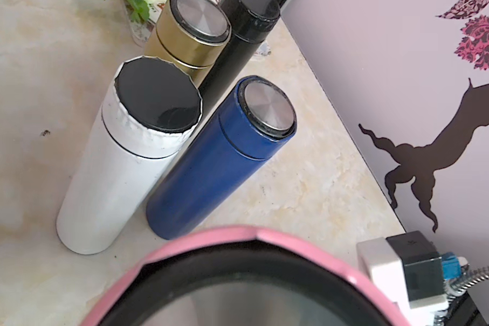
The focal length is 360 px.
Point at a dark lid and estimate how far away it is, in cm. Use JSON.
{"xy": [156, 92], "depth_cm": 24.3}
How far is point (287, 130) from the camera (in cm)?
29.9
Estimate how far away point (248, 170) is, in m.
0.321
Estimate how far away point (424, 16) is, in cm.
70.8
